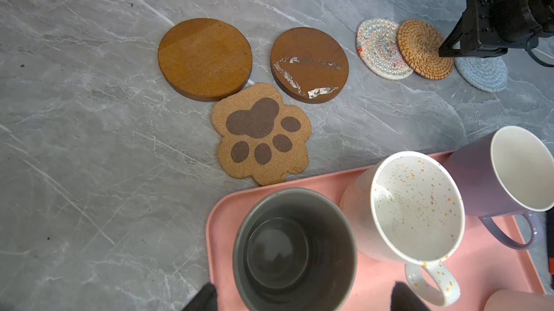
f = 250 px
For the paw coaster at [264, 128], is its width over 5.7 centimeters? Answer yes or no. yes
Give the depth of the tall grey mug at [525, 185] relative to the camera. 28.5 centimeters
Distance between the wooden block at [205, 58] and the paw coaster at [264, 128] please 10.9 centimeters
Where along the depth axis is the paw coaster at [264, 128], counting from the camera? 30.0 centimeters
